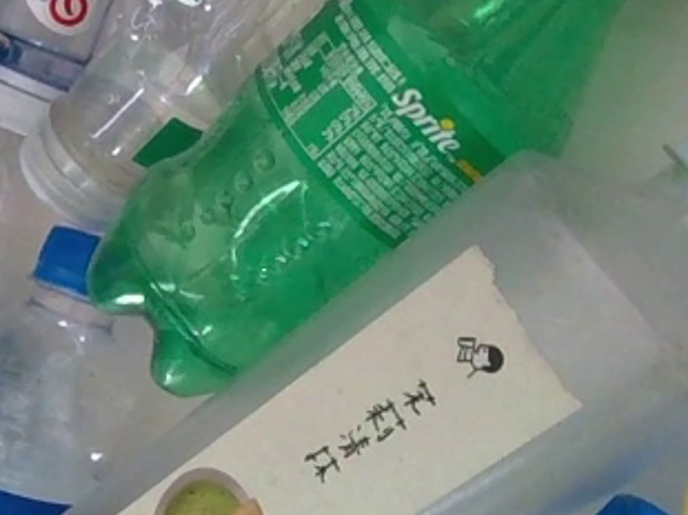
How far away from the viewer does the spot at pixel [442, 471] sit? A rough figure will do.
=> About 0.16 m.
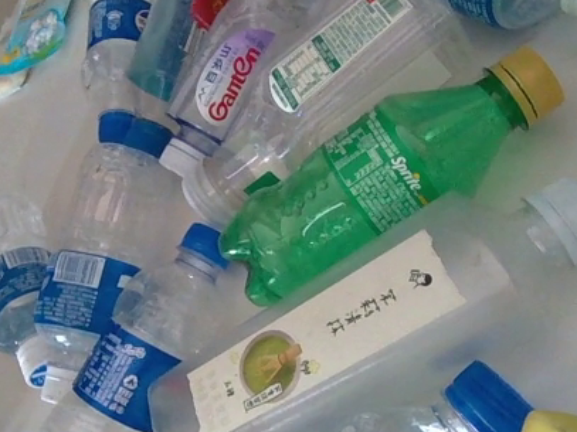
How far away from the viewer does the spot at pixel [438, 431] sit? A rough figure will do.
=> About 0.21 m.
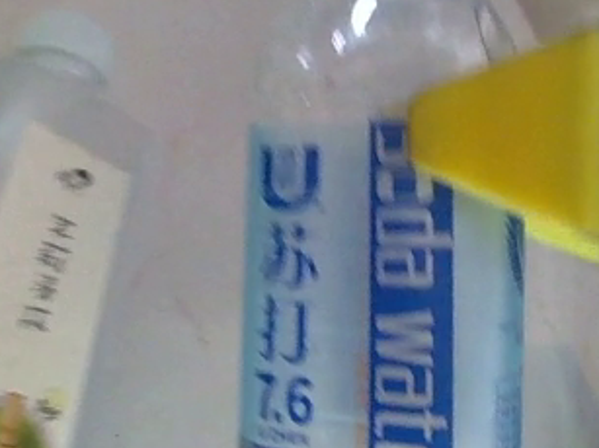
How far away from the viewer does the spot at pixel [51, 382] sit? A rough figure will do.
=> About 0.17 m.
